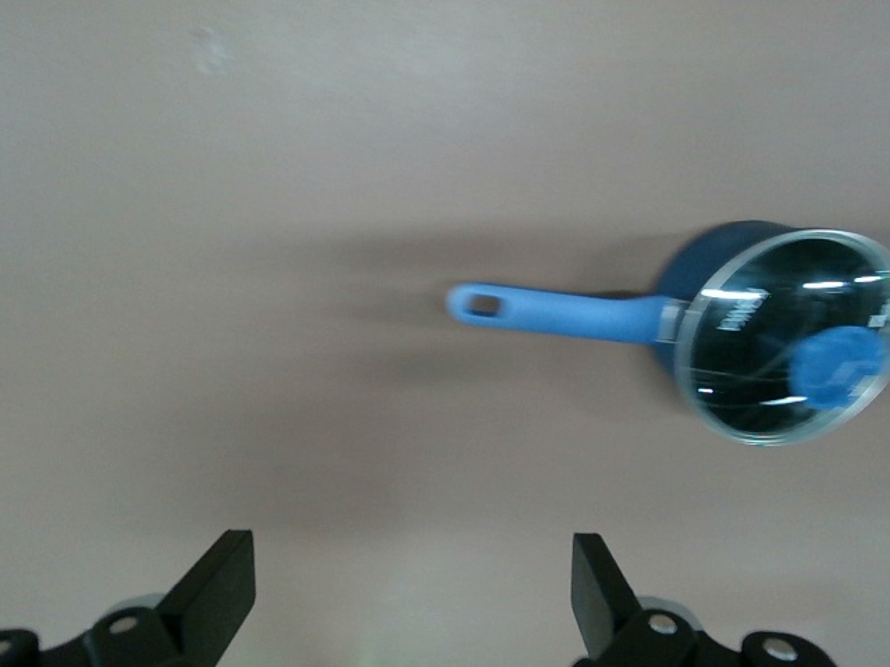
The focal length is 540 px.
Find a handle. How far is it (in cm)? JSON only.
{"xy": [495, 306], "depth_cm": 37.6}
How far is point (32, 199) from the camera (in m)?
0.41
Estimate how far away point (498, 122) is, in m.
0.41
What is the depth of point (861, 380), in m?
0.36
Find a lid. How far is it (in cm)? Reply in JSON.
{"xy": [783, 341], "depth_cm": 39.5}
